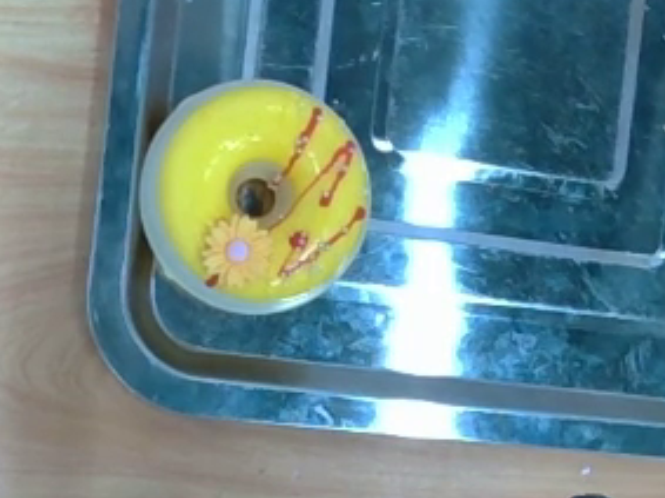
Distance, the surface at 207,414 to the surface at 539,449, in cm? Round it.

12

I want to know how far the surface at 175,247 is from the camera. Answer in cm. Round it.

30

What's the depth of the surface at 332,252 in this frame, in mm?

300

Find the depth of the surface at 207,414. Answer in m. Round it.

0.31

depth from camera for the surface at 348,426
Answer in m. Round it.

0.32

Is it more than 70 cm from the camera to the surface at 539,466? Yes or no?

No.

